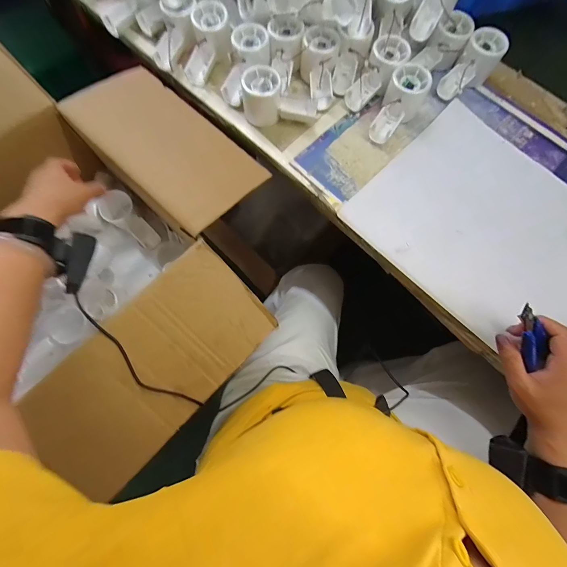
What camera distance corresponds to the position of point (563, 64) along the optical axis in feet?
2.094

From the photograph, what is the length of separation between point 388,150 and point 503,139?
18.8 cm

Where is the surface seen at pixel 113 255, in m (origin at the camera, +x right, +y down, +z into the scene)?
(-0.324, -0.053, 0.560)

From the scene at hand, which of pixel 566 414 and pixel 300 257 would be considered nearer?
pixel 566 414

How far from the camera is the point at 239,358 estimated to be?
15.94 inches

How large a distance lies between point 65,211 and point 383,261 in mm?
412

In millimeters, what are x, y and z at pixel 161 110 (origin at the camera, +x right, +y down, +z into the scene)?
(-205, -292, 497)

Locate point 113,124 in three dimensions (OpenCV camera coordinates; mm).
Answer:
(-276, -259, 480)

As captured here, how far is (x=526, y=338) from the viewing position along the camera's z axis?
1.049 ft

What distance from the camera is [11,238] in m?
0.289

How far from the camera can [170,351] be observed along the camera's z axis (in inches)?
14.92

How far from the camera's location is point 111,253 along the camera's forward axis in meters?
0.559

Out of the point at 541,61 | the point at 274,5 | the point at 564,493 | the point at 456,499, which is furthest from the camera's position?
the point at 541,61

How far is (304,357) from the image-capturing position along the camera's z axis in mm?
535

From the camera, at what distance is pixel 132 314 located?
1.197ft

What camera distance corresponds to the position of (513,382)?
0.336 metres

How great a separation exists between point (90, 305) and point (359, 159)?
1.597 feet

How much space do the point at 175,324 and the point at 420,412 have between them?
17.26 inches

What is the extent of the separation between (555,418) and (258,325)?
355mm

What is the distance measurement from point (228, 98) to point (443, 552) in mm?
570

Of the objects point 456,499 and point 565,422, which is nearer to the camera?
point 456,499

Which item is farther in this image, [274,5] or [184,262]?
[274,5]

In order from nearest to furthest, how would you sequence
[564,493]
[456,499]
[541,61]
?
[456,499] < [564,493] < [541,61]
